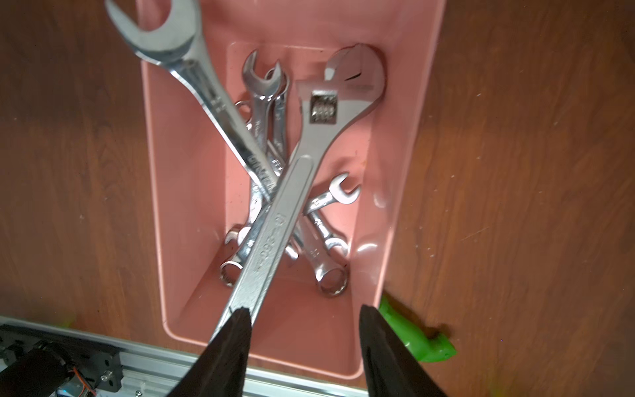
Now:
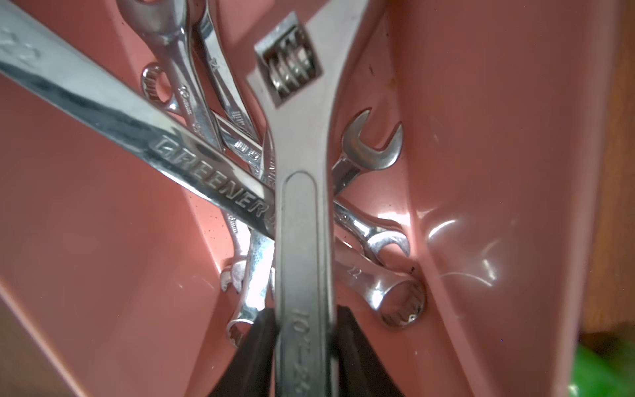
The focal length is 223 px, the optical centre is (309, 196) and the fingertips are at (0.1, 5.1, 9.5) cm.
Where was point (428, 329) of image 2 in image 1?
[343, 301]
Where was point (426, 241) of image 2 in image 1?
[356, 251]
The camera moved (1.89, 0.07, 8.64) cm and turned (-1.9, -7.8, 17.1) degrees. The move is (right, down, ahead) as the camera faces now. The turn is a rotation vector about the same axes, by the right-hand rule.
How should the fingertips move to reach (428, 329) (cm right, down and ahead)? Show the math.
Same point in image 1: (343, 301)
Lens distortion: small
Corrected for the turn = (343, 301) rotated by (1.9, 7.8, -17.1) degrees = (403, 277)
Shift in y = 277 - 329 = -52 px
Pixels from centre = 277 - 196 = 81 px
Depth = (focal length * move down - pixels from centre * move ahead) / shift = (223 * 0.07 - 81 * 8.64) / (-52) = (15.61 - 699.84) / (-52) = -684.23 / (-52) = 13.2 cm
Right of the camera ≈ 7.1 cm
Down from the camera ≈ 7.4 cm
Offset = (right, down, depth) - fingertips = (7.1, 7.4, 13.2) - (0.1, 5.1, 9.5) = (7.0, 2.3, 3.7) cm
Between the fingers? no
